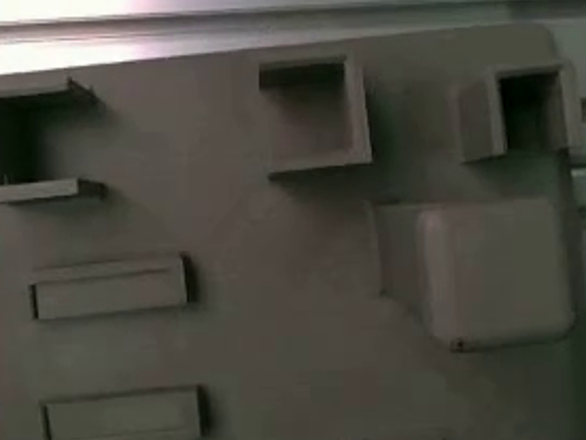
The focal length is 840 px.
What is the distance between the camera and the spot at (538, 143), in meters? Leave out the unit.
0.295
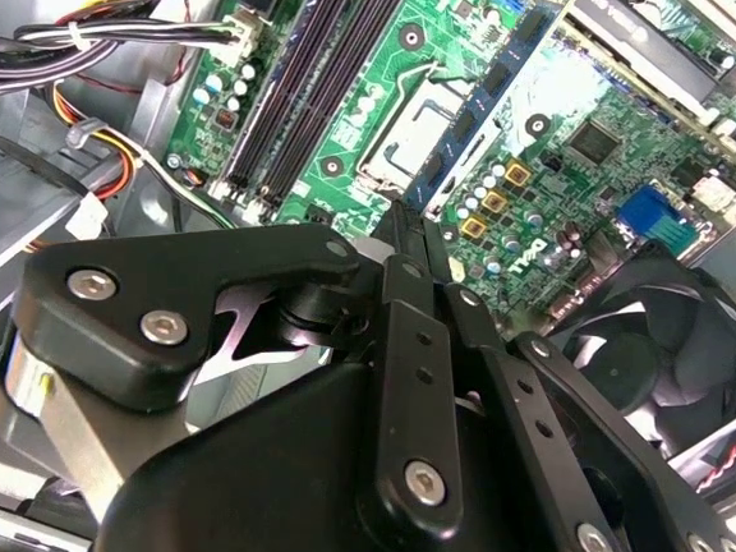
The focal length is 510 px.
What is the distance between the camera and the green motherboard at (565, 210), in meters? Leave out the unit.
0.273
